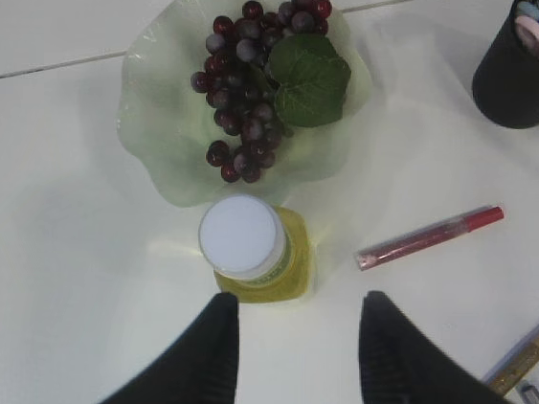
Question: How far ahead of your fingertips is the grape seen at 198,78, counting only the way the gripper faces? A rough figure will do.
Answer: 33 centimetres

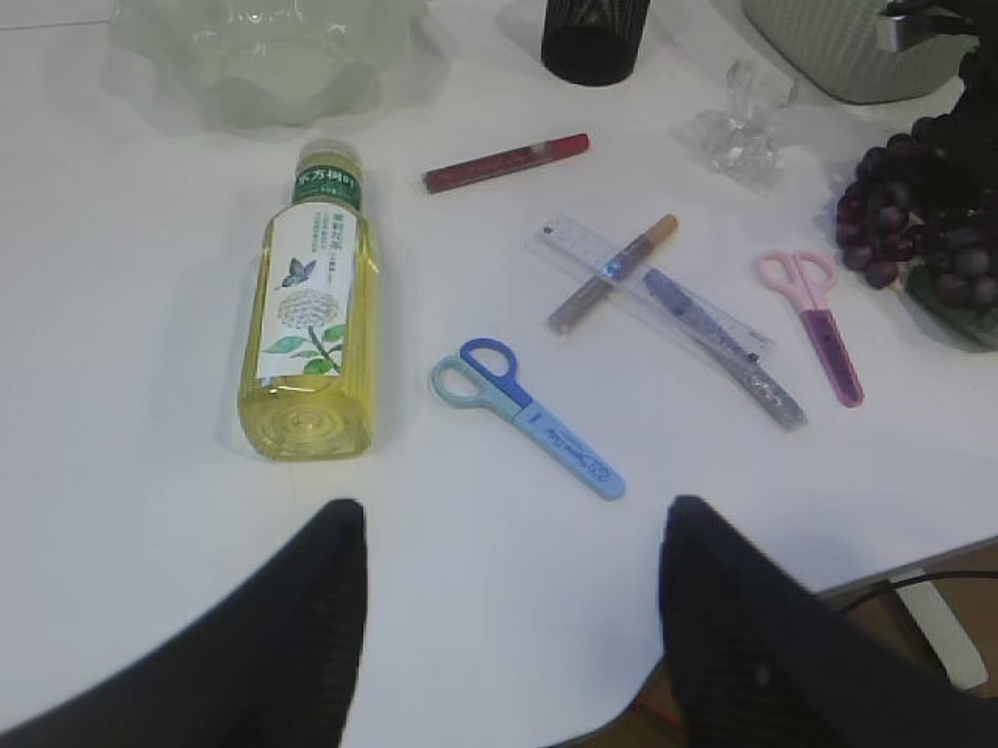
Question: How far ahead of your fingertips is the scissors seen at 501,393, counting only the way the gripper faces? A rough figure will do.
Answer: 28 centimetres

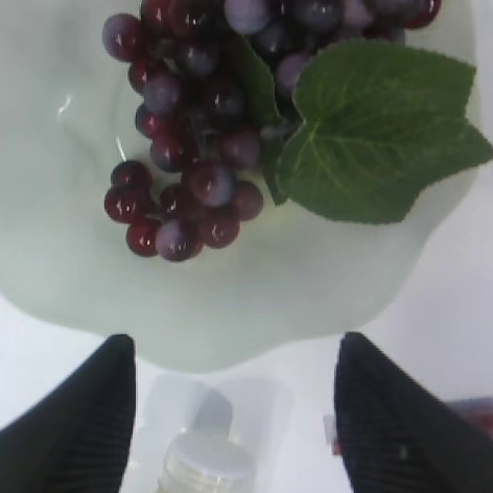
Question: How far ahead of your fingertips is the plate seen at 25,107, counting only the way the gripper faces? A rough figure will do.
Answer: 13 centimetres

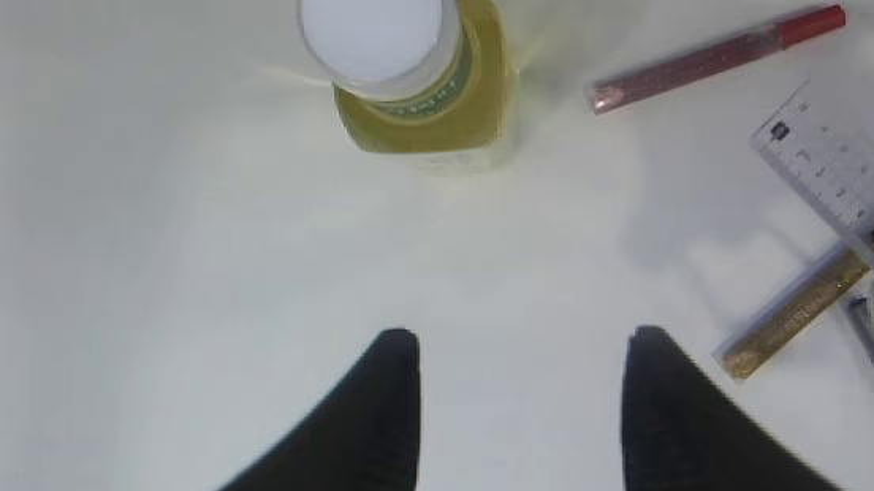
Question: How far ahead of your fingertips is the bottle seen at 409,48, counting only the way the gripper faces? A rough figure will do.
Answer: 10 centimetres

